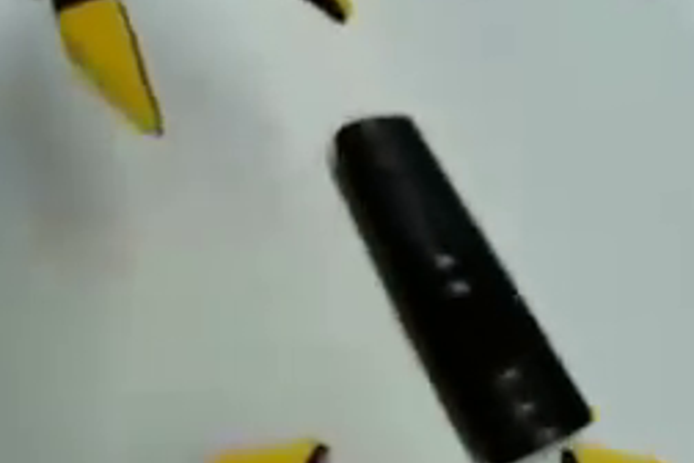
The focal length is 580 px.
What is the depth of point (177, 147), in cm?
24.5
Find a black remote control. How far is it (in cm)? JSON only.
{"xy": [513, 400], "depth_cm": 17.8}
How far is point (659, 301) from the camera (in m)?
0.228
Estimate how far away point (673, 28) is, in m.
0.396
